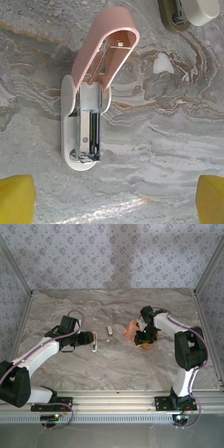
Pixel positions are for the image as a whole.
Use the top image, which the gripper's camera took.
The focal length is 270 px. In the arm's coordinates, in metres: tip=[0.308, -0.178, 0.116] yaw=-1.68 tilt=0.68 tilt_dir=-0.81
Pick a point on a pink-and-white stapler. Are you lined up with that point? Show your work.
Pink-and-white stapler: at (86, 123)
Where the gripper would land if it went straight down: (46, 147)
Error right in the picture ≈ 0.022 m
Error up in the picture ≈ 0.018 m
Picture right, in the arm's axes = (cos(yaw), sin(yaw)) = (cos(-1.68), sin(-1.68)) = (-0.109, -0.994)
Picture up, in the arm's axes = (-sin(yaw), cos(yaw)) = (0.994, -0.109)
Move = error right · picture right + error up · picture up = 0.022 · (-0.109, -0.994) + 0.018 · (0.994, -0.109) = (0.015, -0.024) m
New position = tip + move = (0.308, -0.178) + (0.015, -0.024) = (0.323, -0.202) m
Distance to move = √(0.015² + (-0.024)²) = 0.028 m
Lined up (within 0.02 m)? 0.028 ≥ 0.02, so no
